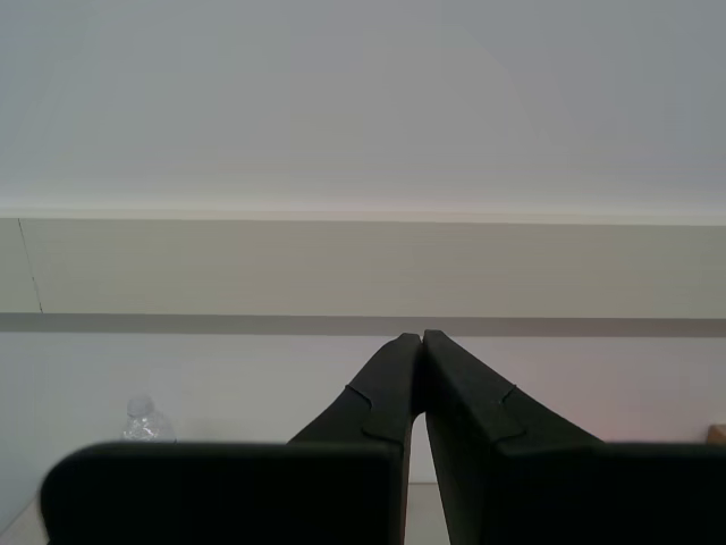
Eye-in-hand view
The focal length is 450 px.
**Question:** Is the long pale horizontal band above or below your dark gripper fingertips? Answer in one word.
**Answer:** Above

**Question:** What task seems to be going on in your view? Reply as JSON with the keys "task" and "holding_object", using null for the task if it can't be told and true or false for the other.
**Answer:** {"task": null, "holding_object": false}

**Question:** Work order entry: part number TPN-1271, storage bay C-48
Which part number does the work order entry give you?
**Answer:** TPN-1271

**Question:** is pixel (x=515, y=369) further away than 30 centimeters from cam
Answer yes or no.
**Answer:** yes

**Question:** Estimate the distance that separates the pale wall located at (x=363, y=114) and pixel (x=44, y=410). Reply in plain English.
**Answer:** distance from the pale wall located at (x=363, y=114) to pixel (x=44, y=410) is roughly 50.5 centimeters

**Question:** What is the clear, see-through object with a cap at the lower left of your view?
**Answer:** A clear plastic bottle

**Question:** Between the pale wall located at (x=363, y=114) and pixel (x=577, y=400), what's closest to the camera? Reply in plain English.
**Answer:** Looking at the pale wall located at (x=363, y=114) and pixel (x=577, y=400), the camera sits closer to the pale wall located at (x=363, y=114).

